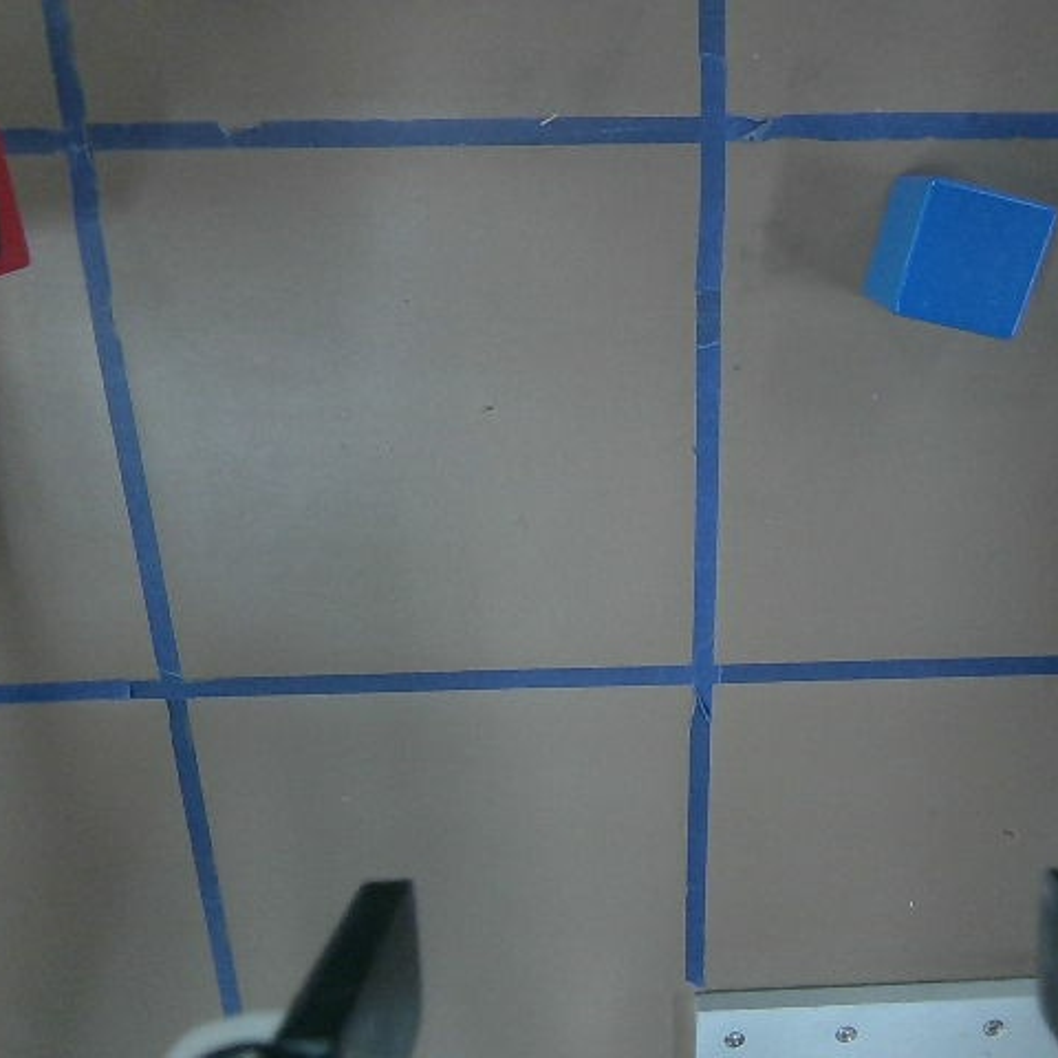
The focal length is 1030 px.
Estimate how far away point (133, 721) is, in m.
0.480
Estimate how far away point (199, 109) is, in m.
0.391
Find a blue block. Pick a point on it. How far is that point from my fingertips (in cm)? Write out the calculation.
Where the fingertips would meet: at (721, 898), depth ≈ 16.0 cm
Blue block: at (962, 247), depth ≈ 37.1 cm
Ahead = object depth − fingertip depth = 37.1 − 16.0 = 21.1 cm
Right of the fingertips ≈ 10.3 cm
Down from the fingertips ≈ -15.9 cm
Distance = √(ahead² + right² + down²) = √(21.1² + 10.3² + (-15.9)²) = 28.4 cm
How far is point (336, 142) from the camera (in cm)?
39.7
